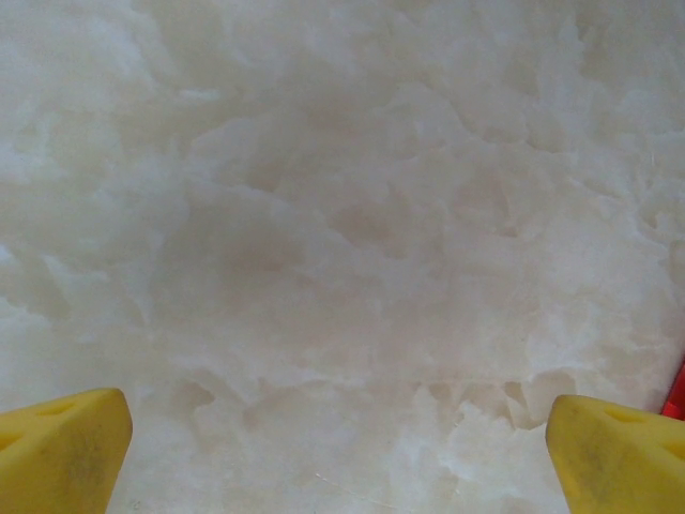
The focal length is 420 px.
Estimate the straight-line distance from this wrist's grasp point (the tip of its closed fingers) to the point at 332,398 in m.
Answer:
0.071

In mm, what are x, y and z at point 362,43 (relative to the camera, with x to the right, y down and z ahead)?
(11, -90, 173)

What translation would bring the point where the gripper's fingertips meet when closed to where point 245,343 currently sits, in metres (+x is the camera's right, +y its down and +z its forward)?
(-0.034, -0.004, 0.060)

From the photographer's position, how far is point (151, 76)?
0.491 feet

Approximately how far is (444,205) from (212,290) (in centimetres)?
10.1

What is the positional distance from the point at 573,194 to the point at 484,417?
112 millimetres

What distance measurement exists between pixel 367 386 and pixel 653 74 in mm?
219

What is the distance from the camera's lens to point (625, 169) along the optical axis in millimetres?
209

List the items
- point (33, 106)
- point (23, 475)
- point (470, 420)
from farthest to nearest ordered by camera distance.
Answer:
point (470, 420) > point (33, 106) > point (23, 475)

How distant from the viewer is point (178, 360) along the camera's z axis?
14.7 cm

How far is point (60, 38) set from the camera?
14.2 centimetres

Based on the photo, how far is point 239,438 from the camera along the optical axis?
0.152 m

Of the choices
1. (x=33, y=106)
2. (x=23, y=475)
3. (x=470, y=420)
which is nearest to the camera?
(x=23, y=475)

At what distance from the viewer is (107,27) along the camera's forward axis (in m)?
0.146

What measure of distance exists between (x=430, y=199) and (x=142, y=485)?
15.2 cm

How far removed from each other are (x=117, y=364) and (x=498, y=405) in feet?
0.502

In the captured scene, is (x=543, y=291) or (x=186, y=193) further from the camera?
(x=543, y=291)

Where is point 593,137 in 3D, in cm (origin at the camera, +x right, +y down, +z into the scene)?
(12.7, -6.0, 20.5)

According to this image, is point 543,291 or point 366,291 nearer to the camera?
point 366,291

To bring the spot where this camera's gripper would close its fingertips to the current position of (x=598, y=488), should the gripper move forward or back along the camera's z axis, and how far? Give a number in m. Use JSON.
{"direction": "back", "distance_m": 0.017}

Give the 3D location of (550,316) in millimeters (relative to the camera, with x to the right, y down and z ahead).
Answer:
(99, 26, 192)

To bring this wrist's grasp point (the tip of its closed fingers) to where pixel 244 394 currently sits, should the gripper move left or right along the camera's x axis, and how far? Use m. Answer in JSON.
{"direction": "left", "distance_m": 0.034}

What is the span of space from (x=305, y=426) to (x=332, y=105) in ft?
0.411

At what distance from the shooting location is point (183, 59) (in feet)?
0.502

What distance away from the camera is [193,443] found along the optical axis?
0.483 feet

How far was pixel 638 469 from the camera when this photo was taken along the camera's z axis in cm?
6.7
